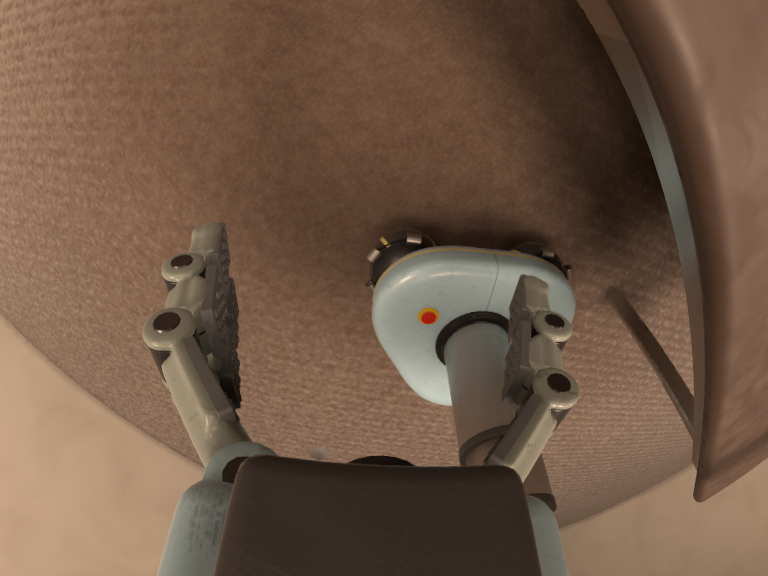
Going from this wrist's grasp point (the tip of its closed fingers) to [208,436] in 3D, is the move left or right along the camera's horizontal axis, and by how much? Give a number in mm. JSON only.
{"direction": "left", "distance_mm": 31}

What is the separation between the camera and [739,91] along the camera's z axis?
97 millimetres

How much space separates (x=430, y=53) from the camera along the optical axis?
69.8cm

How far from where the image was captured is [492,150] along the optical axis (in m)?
0.829

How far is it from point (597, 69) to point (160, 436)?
248.2cm

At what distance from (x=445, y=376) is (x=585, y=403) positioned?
38.70 inches

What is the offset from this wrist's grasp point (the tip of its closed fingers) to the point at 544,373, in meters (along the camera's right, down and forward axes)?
(0.051, 0.028, -0.049)

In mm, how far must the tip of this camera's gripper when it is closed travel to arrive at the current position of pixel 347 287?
930

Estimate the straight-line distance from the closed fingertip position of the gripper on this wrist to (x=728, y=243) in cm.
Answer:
21.6

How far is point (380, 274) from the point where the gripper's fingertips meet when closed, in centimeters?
71.0

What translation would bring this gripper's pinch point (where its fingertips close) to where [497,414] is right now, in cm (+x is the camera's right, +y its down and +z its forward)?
(20.2, 22.3, 43.9)

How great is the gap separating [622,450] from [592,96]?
6.842 feet

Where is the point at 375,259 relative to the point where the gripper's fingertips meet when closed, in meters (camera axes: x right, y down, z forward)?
(-0.016, -0.063, 0.700)

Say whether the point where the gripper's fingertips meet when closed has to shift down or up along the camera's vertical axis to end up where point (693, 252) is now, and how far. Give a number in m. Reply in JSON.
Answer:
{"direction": "up", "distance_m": 0.029}

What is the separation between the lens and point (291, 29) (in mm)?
660

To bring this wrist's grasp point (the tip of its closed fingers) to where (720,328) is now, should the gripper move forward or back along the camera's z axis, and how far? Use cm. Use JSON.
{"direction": "forward", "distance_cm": 5.2}

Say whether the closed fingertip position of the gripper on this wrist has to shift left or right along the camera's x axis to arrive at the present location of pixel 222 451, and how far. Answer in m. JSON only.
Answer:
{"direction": "left", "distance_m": 0.025}

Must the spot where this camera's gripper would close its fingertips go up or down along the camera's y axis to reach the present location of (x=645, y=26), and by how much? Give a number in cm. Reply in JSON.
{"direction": "up", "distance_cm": 11.2}

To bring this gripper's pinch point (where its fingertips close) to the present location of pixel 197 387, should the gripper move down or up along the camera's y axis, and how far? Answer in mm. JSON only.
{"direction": "down", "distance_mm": 24}

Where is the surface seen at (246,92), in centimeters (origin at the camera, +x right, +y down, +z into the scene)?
(-33.1, -47.0, 74.2)
